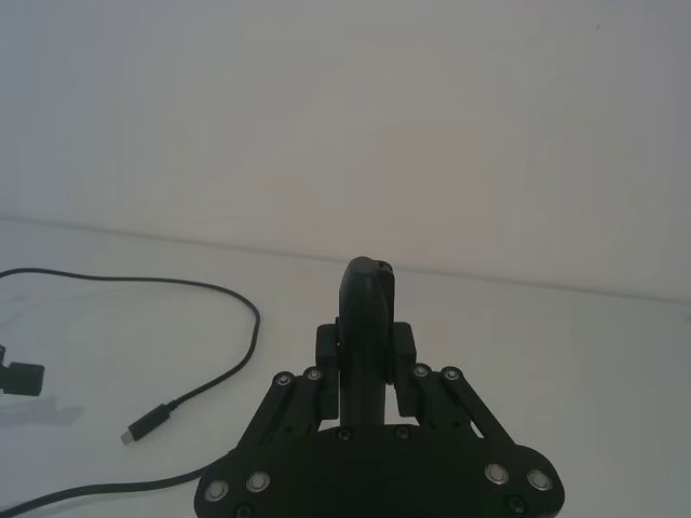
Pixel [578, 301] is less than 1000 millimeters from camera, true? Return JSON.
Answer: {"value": true}
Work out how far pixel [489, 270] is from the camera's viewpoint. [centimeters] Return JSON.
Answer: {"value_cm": 55.0}
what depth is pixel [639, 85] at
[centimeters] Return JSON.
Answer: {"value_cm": 41.9}
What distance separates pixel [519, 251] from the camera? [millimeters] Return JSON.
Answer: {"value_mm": 530}
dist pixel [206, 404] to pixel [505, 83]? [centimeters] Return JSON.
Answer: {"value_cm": 42.0}
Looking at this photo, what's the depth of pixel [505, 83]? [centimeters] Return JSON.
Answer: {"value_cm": 44.5}
